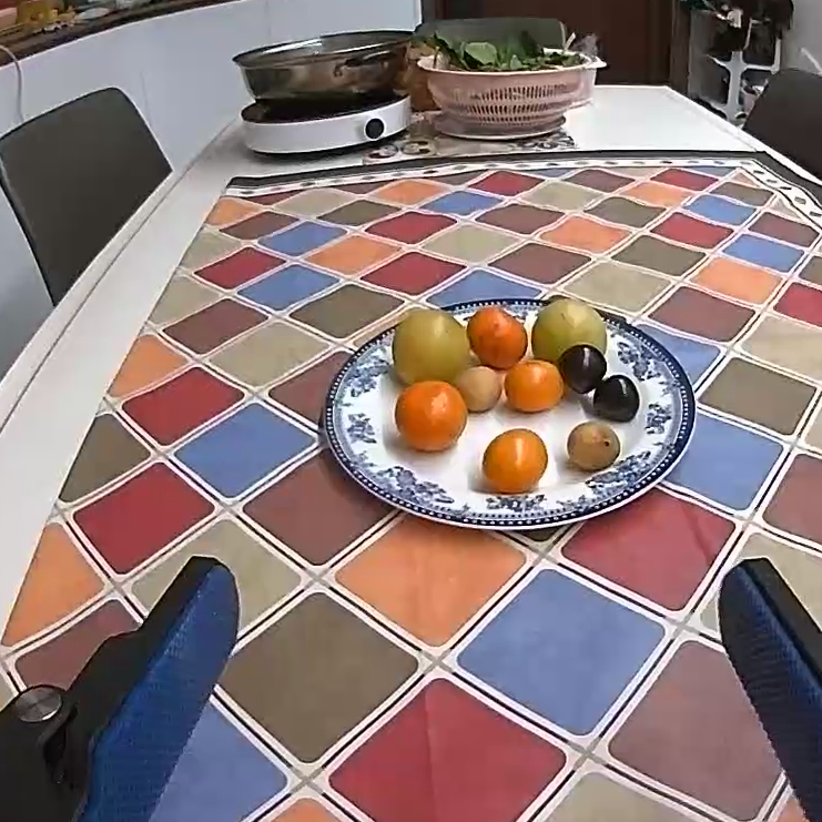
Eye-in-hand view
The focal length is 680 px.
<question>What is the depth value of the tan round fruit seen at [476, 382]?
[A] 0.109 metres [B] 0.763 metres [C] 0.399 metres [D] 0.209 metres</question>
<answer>[C] 0.399 metres</answer>
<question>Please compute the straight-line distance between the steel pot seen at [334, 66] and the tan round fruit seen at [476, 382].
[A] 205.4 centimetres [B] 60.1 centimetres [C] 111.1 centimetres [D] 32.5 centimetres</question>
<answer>[B] 60.1 centimetres</answer>
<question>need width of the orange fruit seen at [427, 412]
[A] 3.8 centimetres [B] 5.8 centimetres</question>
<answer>[A] 3.8 centimetres</answer>
